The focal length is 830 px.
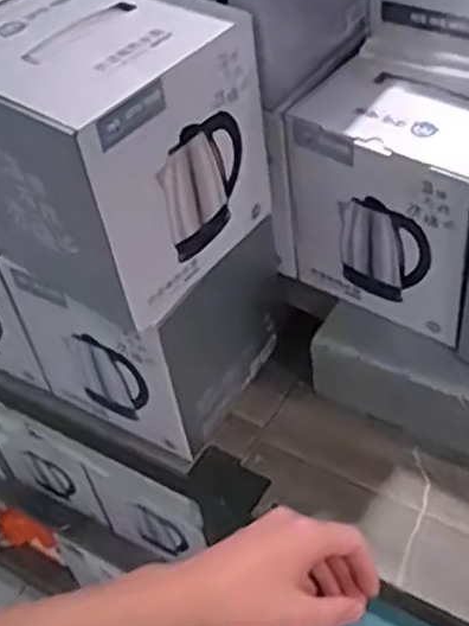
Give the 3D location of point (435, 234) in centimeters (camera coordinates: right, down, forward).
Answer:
(17.1, -6.7, 69.1)

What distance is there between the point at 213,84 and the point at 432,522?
1.441 ft

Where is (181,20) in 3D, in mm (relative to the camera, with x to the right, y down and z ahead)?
(-40, -223, 626)

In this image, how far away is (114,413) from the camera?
2.844 ft

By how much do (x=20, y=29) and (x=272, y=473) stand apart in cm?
46.8

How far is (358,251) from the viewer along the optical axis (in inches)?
30.06

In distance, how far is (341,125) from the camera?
695 mm

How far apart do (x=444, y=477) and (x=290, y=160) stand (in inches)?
13.28

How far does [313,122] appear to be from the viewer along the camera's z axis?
70.1 cm

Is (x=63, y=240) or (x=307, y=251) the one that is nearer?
(x=63, y=240)

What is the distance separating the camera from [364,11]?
766 mm

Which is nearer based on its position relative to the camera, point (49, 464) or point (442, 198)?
point (442, 198)

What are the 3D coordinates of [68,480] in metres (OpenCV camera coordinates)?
(-0.223, 0.226, 1.164)

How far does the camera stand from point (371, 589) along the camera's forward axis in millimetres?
593

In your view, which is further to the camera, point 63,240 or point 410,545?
point 410,545

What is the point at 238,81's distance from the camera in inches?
25.96

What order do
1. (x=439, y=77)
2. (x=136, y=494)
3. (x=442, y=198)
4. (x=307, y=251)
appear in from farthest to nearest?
(x=136, y=494)
(x=307, y=251)
(x=439, y=77)
(x=442, y=198)

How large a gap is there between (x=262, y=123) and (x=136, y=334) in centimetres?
21.1

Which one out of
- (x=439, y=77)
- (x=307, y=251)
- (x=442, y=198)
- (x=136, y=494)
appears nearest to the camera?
(x=442, y=198)

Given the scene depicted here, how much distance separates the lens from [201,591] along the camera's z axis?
0.518 meters

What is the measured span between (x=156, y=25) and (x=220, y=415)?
1.313 ft

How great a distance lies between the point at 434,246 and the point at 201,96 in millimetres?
236

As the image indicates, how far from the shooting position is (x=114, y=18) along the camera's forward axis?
64.1 centimetres
